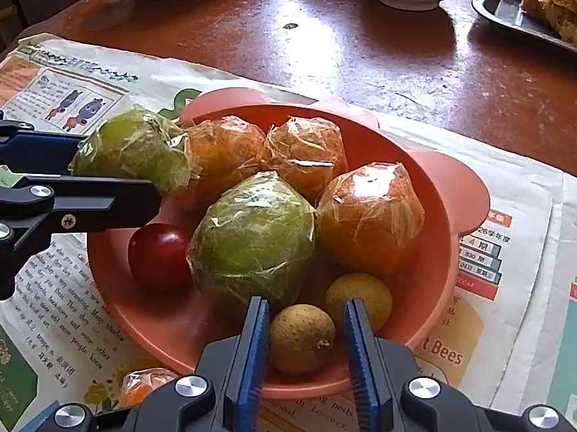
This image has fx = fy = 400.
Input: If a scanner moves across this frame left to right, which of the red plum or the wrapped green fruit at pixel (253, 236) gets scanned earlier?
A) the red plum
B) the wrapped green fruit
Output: A) the red plum
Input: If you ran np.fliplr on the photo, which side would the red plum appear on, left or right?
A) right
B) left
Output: A) right
